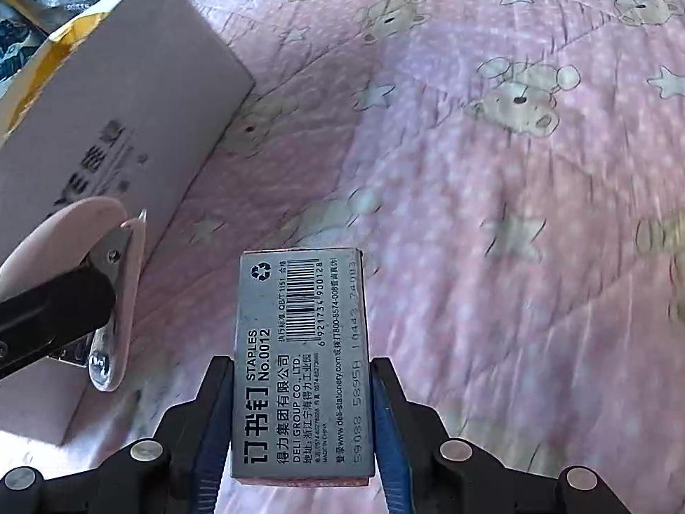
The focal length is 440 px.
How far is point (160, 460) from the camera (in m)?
0.07
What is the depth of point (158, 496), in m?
0.07
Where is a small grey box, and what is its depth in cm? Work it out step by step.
Location: (301, 356)
Opposite edges: (235, 366), (368, 366)
Size in pixels = 368 - 235 = 133 px
True size ≈ 3.4 cm
Distance from the camera = focal length * true size / size in pixels = 440 * 3.4 / 133 = 11.2 cm
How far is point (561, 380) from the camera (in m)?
0.13
